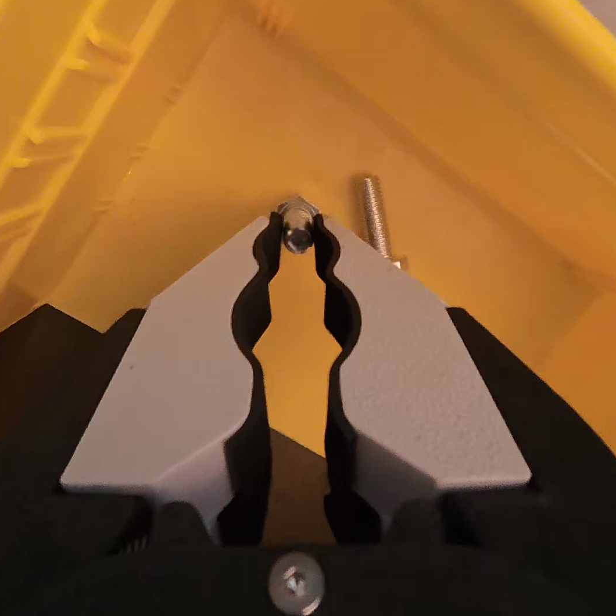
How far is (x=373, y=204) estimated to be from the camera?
0.169m

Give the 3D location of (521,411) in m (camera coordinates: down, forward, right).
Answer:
(0.015, 0.076, 0.033)

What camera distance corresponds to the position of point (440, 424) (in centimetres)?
7.4

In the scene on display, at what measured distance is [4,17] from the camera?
6.5 cm

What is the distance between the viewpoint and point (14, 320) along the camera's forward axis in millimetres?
156

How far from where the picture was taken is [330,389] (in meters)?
0.079

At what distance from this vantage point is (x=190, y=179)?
0.168 m

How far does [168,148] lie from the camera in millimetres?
163

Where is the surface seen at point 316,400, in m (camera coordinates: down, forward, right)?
(0.037, 0.207, 0.003)

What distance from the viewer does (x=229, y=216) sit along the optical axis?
0.574 ft

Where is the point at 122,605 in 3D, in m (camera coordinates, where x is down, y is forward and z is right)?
(0.030, 0.052, -0.019)

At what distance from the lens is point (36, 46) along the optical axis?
7.5 cm
